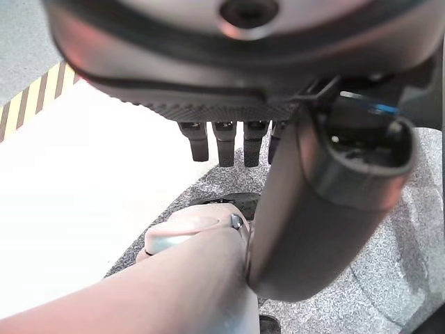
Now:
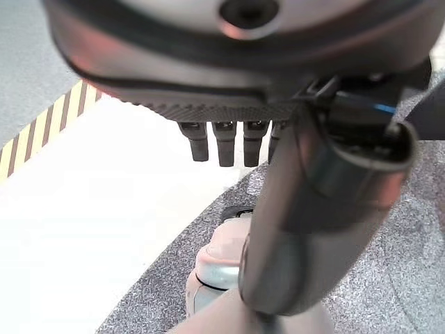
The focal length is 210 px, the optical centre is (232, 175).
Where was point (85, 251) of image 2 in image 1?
[43, 251]
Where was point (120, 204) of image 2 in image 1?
[82, 201]
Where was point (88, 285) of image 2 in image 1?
[48, 287]
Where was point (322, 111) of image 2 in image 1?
on the gripper
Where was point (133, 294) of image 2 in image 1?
hidden
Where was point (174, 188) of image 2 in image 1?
[139, 182]
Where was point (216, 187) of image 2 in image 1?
[182, 180]
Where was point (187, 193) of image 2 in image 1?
[153, 187]
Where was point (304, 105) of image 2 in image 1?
on the gripper
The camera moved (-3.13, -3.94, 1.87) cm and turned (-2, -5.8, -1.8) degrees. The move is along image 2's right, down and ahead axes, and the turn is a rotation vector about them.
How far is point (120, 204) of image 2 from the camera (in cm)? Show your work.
Same point in image 1: (82, 201)
Lens distortion: small
With the camera's turn undone = (82, 201) rotated by (2, 5.8, 1.8) degrees = (112, 188)
Parallax in y = 188 - 204 = -16 px
Pixels from centre = 188 - 175 = 13 px
Depth = (focal length · move down - pixels from centre · move ahead) / parallax = (210 · (-3.94) - 13 · 1.87) / (-16) = (-827.4 - 24.31) / (-16) = -851.71 / (-16) = 53.2 cm
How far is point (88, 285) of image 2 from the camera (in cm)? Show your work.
Same point in image 1: (48, 287)
Lens distortion: small
With the camera's turn undone = (48, 287) rotated by (2, 5.8, 1.8) degrees = (82, 265)
Parallax in y = 265 - 285 = -20 px
Pixels from centre = 265 - 175 = 90 px
Depth = (focal length · move down - pixels from centre · move ahead) / parallax = (210 · (-3.94) - 90 · 1.87) / (-20) = (-827.4 - 168.3) / (-20) = -995.7 / (-20) = 49.8 cm
